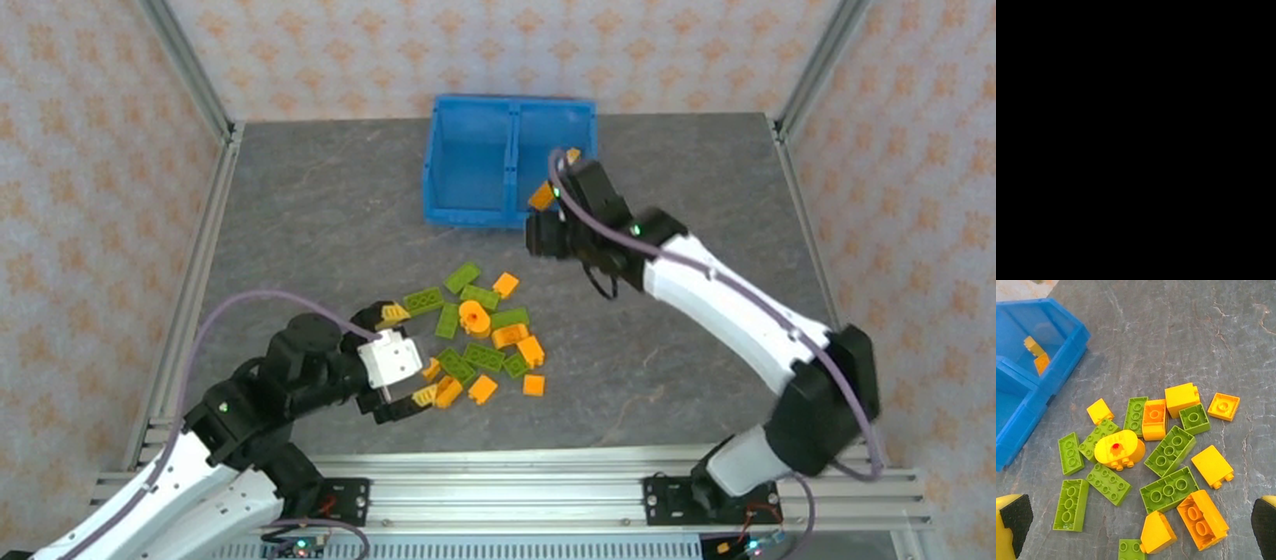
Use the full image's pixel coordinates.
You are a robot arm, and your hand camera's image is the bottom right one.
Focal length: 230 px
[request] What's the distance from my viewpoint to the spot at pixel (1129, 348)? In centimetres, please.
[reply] 44.1
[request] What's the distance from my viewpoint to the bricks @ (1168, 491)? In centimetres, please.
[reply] 26.7
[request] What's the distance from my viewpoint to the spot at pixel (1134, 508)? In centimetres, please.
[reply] 28.6
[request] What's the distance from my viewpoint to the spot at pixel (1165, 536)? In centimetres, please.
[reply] 22.8
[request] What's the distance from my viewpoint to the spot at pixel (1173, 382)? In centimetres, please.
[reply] 36.0
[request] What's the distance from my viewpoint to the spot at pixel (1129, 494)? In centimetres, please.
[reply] 29.7
